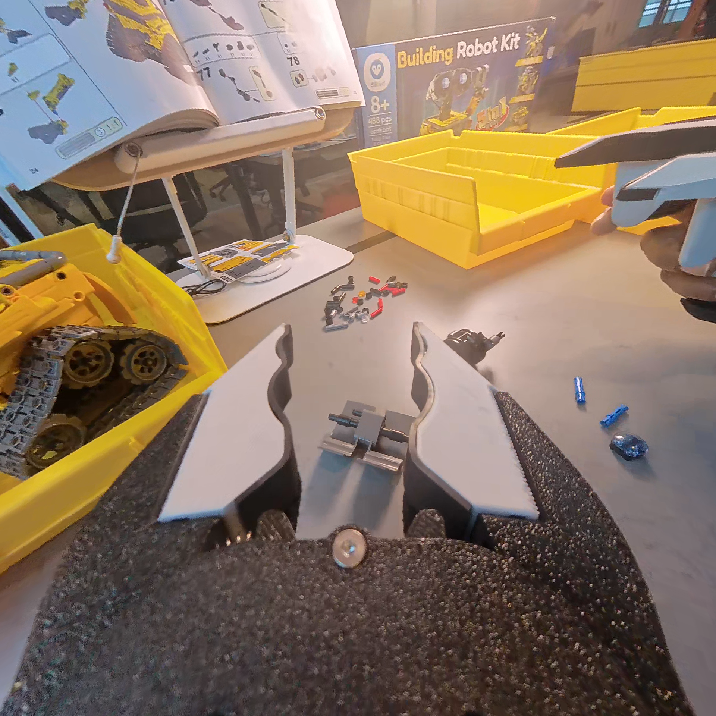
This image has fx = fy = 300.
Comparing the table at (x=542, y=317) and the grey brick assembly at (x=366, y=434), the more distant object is the table.
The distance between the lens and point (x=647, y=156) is 190 millimetres.
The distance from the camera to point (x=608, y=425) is 193 millimetres.
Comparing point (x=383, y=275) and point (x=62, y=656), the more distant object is point (x=383, y=275).
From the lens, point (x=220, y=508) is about 62 millimetres away.
